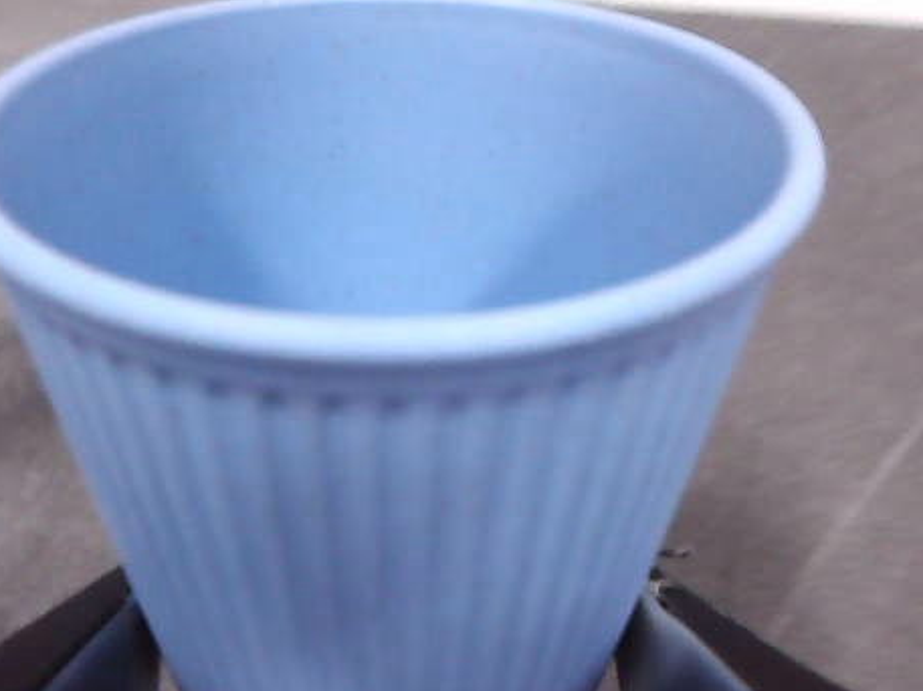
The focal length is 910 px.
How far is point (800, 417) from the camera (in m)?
0.28
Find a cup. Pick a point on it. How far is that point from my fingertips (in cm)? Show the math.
Where the fingertips would meet: at (390, 576), depth ≈ 13.4 cm
Cup: at (382, 273), depth ≈ 12.3 cm
Ahead = object depth - fingertip depth = 12.3 - 13.4 = -1.1 cm
Right of the fingertips ≈ -0.1 cm
Down from the fingertips ≈ -4.3 cm
Distance = √(ahead² + right² + down²) = √((-1.1)² + (-0.1)² + (-4.3)²) = 4.4 cm
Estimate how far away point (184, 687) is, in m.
0.10
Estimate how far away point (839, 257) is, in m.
0.34
